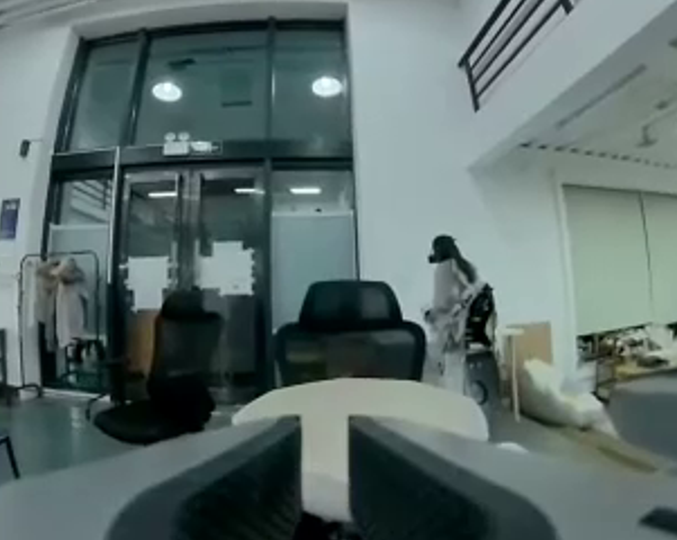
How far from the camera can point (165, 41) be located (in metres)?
3.46

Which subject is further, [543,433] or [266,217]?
[266,217]

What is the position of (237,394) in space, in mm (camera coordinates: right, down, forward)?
(-988, 1241, 3173)

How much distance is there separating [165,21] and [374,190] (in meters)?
3.36

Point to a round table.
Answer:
[367,401]

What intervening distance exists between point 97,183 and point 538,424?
4.89 meters

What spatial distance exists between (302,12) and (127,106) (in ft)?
7.82

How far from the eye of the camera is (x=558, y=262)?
3319 mm

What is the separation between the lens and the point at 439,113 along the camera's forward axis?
10.884 ft

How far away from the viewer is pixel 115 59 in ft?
11.05

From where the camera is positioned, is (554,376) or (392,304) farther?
(554,376)

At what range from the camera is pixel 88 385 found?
304.5 centimetres

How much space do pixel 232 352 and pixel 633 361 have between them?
4.08m

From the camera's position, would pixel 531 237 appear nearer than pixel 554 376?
No

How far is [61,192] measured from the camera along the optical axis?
3.18 metres

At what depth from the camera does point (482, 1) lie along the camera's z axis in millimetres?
2875

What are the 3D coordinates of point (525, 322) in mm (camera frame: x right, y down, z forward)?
(1901, 552, 3222)

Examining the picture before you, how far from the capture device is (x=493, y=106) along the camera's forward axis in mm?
2782
